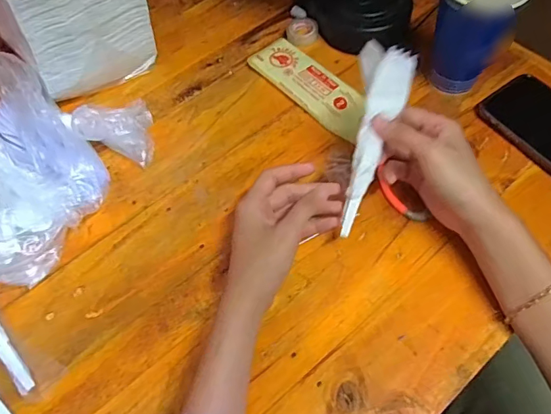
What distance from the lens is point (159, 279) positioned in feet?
1.332

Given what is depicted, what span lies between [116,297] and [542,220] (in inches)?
15.17

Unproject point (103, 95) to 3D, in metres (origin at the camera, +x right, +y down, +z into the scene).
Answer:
(-0.192, -0.124, 0.524)

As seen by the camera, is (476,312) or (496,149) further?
(496,149)

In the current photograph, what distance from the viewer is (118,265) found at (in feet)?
1.368

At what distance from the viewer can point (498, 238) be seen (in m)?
0.345

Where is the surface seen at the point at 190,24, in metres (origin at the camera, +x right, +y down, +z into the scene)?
(-0.104, -0.224, 0.573)

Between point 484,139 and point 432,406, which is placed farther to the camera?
point 484,139

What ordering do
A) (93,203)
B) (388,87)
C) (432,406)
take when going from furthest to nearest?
(93,203) > (388,87) > (432,406)

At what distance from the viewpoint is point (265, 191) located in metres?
0.387

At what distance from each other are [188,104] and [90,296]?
8.89 inches

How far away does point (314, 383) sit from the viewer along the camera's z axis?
35.6 centimetres

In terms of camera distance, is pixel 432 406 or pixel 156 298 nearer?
pixel 432 406

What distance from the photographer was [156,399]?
0.359 metres

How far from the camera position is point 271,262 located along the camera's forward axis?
0.348m

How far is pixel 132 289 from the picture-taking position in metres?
0.403

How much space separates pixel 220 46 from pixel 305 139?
0.176 metres

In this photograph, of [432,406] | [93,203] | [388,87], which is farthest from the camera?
[93,203]

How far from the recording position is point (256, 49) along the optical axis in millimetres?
541

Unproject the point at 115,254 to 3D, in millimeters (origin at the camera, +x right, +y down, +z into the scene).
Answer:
(-145, 43, 423)

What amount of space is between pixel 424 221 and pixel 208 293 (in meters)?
0.204

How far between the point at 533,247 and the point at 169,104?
0.381 metres

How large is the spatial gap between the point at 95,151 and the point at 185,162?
3.48 inches
